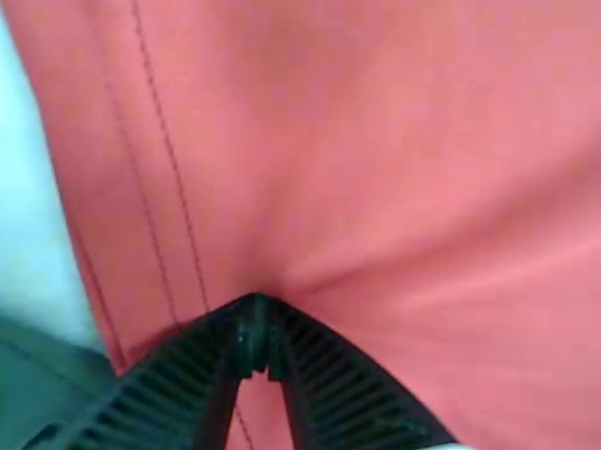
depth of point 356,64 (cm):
10.4
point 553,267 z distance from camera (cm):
12.5
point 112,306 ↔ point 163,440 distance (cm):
4.3
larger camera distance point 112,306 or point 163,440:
point 112,306
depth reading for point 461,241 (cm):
12.2
